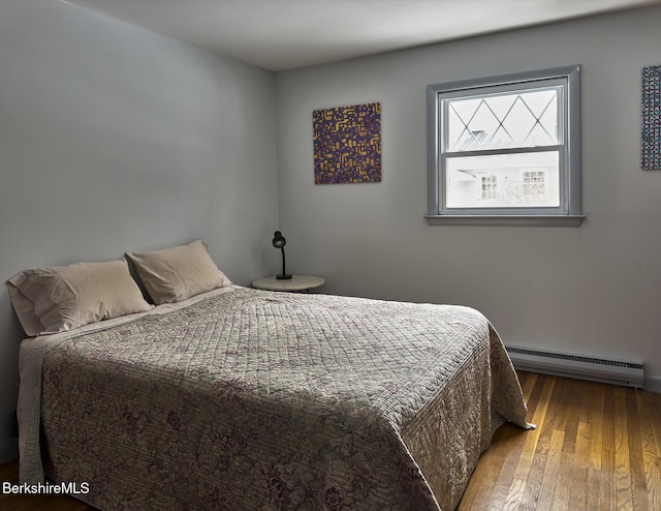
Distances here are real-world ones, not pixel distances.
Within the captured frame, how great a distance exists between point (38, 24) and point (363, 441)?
259 centimetres

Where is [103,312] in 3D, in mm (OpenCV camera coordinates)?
(-1175, 297, 2559)

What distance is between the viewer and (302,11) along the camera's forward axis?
114 inches

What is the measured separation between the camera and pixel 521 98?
11.3 ft

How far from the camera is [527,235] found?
11.2 feet

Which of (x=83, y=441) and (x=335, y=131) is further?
(x=335, y=131)

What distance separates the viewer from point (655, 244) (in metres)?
3.05

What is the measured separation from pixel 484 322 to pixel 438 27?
6.48 feet

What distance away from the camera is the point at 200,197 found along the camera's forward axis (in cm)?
358

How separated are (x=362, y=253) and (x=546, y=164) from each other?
4.99ft

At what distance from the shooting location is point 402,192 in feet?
12.6

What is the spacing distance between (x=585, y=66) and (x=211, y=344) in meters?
2.84

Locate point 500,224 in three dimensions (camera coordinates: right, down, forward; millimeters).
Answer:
(1199, -215, 3484)

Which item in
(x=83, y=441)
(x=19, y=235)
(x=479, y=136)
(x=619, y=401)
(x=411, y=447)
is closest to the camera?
(x=411, y=447)

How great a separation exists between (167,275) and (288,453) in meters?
1.82

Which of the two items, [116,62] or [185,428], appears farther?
[116,62]

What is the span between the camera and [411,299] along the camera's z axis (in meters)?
3.87

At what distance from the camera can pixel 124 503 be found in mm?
1922

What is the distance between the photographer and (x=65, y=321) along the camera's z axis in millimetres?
2385

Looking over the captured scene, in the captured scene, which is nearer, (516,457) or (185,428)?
(185,428)

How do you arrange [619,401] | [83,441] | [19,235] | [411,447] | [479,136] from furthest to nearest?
[479,136] > [619,401] > [19,235] > [83,441] > [411,447]

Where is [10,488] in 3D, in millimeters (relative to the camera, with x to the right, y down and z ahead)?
(-1429, 1041, 2207)

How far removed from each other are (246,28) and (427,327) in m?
2.22
